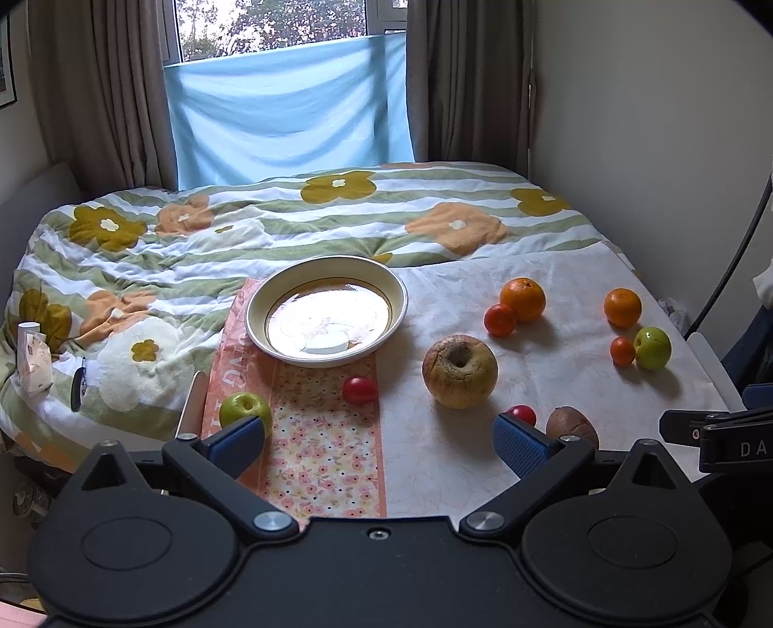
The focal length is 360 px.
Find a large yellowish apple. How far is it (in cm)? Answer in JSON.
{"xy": [459, 371], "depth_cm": 32.3}
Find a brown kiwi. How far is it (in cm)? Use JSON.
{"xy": [572, 425], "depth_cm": 29.4}
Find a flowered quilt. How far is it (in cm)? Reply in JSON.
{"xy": [299, 222], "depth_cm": 104.0}
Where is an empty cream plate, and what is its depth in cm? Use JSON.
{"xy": [256, 309], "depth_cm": 44.4}
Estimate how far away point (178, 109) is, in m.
1.218
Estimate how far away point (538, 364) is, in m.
0.390
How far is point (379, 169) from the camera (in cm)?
128.6
